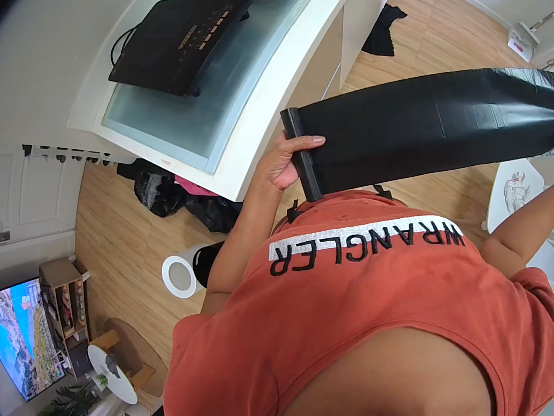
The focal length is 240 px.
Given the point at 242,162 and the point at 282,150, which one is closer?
the point at 282,150

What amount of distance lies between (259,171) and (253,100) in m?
0.177

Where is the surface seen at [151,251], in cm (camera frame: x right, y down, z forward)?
(-92.3, 29.8, 152.7)

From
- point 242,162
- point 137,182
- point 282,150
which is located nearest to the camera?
point 282,150

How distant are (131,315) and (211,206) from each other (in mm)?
1453

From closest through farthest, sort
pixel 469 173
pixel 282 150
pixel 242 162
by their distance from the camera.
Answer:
pixel 282 150 → pixel 242 162 → pixel 469 173

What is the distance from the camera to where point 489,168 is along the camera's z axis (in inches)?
38.94

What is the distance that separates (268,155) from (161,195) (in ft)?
3.752

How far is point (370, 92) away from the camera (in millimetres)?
400

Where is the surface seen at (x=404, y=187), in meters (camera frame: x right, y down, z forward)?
(0.677, -0.118, 1.135)

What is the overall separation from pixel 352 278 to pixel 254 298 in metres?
0.079

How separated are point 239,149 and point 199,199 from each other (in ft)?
2.571

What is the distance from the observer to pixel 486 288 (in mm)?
112

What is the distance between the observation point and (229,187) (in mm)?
451

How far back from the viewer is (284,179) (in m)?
0.349

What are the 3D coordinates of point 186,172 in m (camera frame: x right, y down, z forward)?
(-0.192, -0.076, 0.470)

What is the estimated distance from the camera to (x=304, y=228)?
8.97 inches

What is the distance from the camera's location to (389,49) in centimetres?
109.4

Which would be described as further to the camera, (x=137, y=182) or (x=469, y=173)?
(x=137, y=182)

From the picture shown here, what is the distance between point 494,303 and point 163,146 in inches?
23.21

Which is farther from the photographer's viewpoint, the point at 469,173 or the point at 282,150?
the point at 469,173

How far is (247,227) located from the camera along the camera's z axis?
14.20 inches

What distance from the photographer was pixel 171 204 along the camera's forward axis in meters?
1.248
